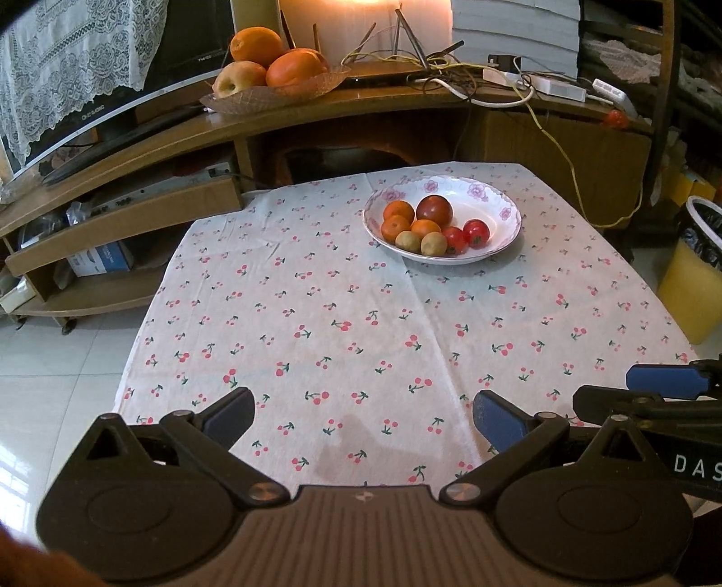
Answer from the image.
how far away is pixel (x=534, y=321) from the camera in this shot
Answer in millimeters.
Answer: 281 millimeters.
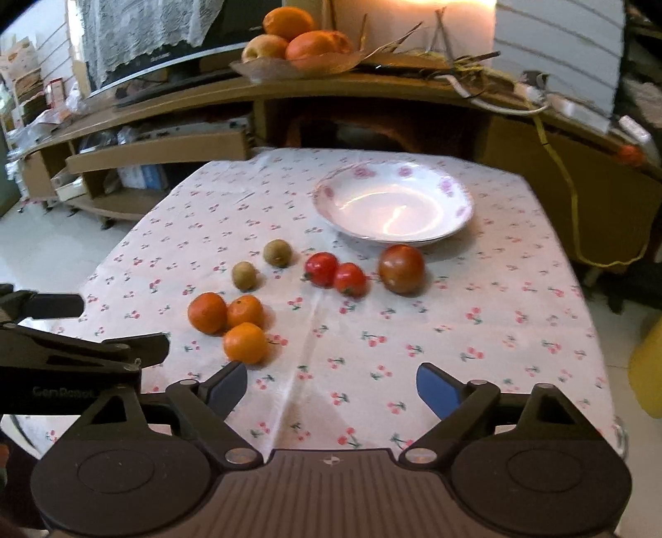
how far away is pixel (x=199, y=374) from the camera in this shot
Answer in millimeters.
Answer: 221 millimeters.
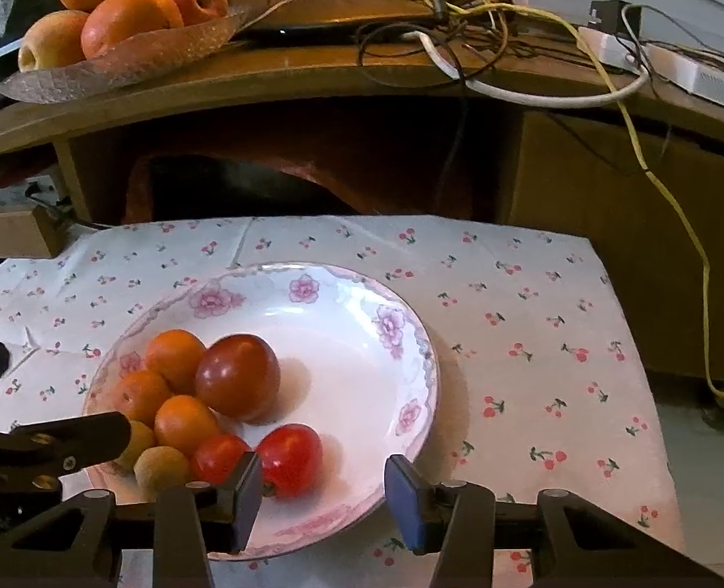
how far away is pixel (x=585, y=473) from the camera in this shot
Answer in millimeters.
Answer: 196 millimeters.
